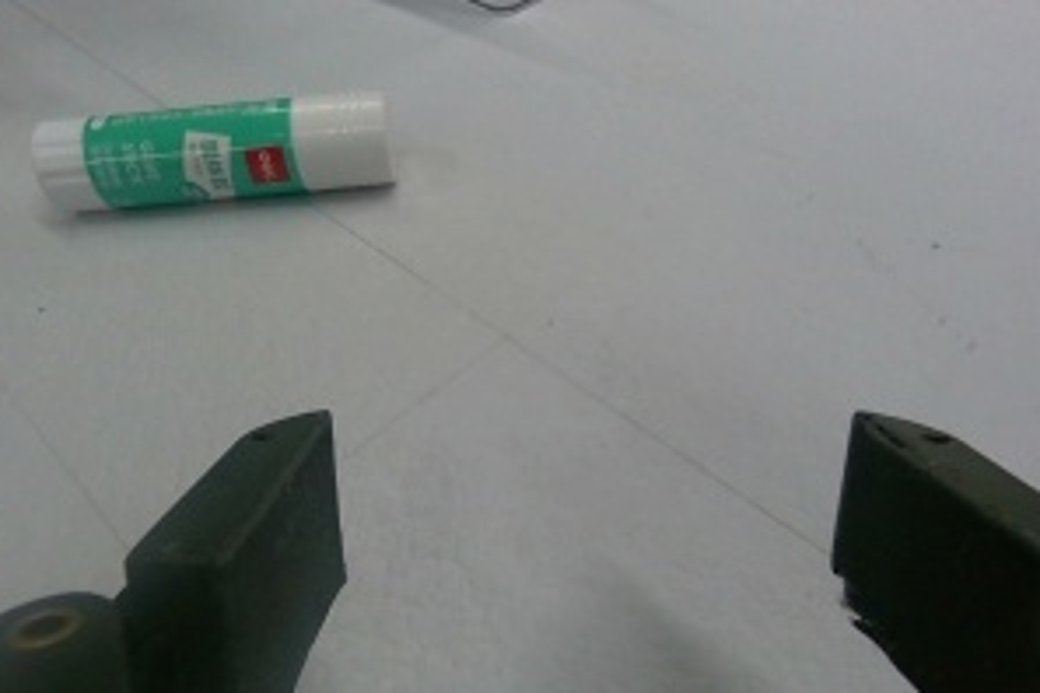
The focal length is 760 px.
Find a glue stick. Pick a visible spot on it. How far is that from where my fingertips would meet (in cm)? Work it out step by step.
Where the fingertips would meet: at (580, 477), depth: about 11.2 cm
Glue stick: at (278, 148), depth: about 20.4 cm
Ahead = object depth - fingertip depth = 20.4 - 11.2 = 9.2 cm
Right of the fingertips: about -7.4 cm
Down from the fingertips: about -8.2 cm
Distance = sqrt(ahead^2 + right^2 + down^2) = sqrt(9.2^2 + (-7.4)^2 + (-8.2)^2) = 14.4 cm
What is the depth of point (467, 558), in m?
0.146
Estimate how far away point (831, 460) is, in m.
0.156
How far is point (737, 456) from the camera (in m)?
0.157
